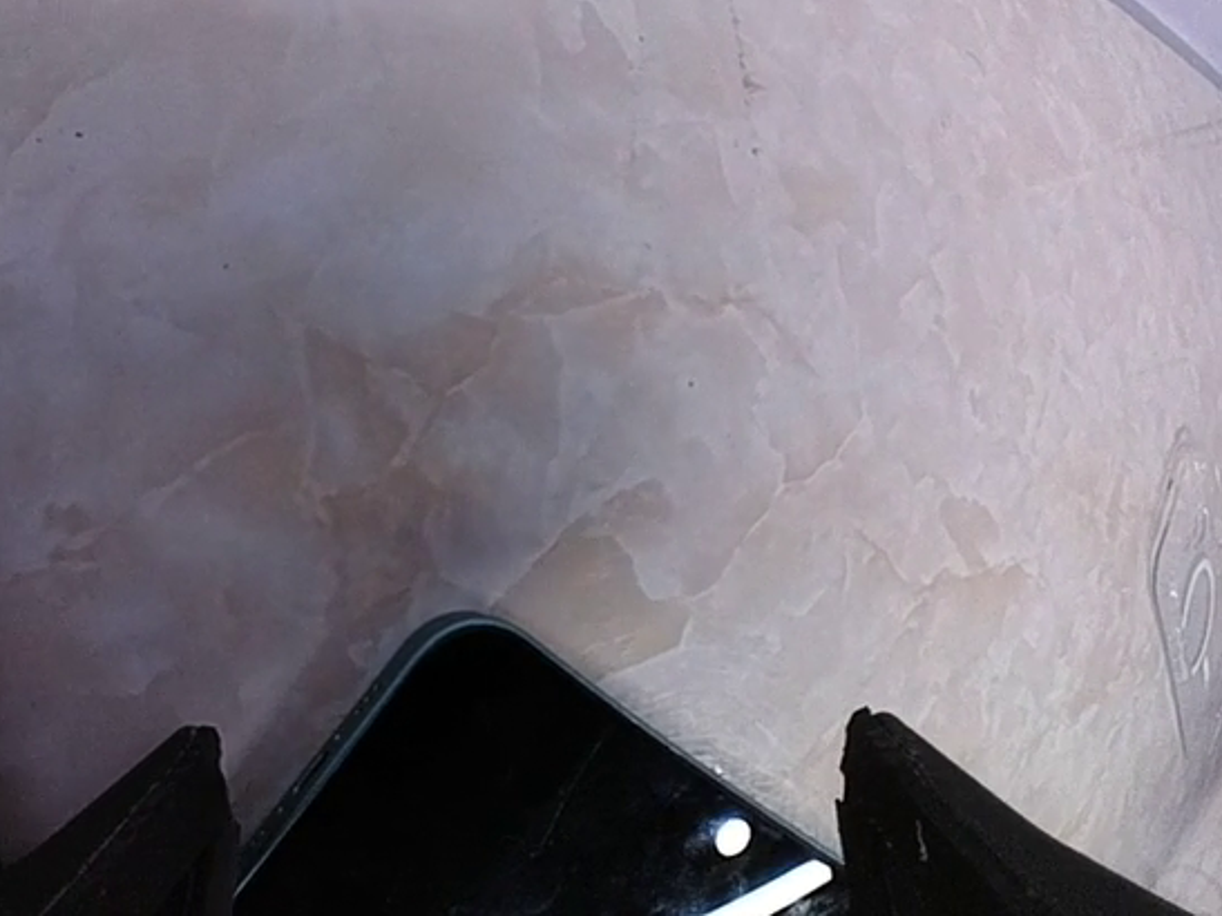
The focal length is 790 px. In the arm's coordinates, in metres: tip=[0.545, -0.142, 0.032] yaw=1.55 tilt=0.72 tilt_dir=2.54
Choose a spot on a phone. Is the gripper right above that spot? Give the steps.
Phone: pixel (485, 787)
Spot straight below the gripper: (493, 742)
Gap right in the picture ~ -0.001 m
Gap up in the picture ~ -0.007 m
Picture right, in the arm's axes = (cos(yaw), sin(yaw)) = (cos(1.55), sin(1.55)) = (0.021, 1.000)
Picture up, in the arm's axes = (-sin(yaw), cos(yaw)) = (-1.000, 0.021)
Move = gap right * picture right + gap up * picture up = -0.001 * (0.021, 1.000) + (-0.007) * (-1.000, 0.021) = (0.007, -0.001) m
Goal = tip + move = (0.545, -0.142) + (0.007, -0.001) = (0.552, -0.143) m
Distance to move = sqrt(0.007**2 + (-0.001)**2) = 0.007 m
Lined up (within 0.02 m)? 0.007 < 0.02, so yes
